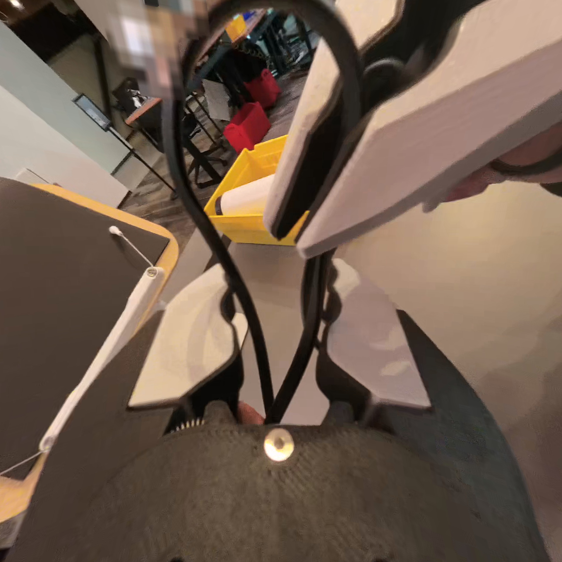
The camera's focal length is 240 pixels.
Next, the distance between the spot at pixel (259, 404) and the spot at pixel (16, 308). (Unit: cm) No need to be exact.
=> 31 centimeters
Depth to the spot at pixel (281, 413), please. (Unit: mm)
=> 90 millimeters
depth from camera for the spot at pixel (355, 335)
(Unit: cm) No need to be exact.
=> 8 centimeters
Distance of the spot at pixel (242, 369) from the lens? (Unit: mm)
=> 80 millimeters
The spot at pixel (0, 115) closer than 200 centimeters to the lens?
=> no
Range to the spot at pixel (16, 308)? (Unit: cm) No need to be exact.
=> 26 centimeters
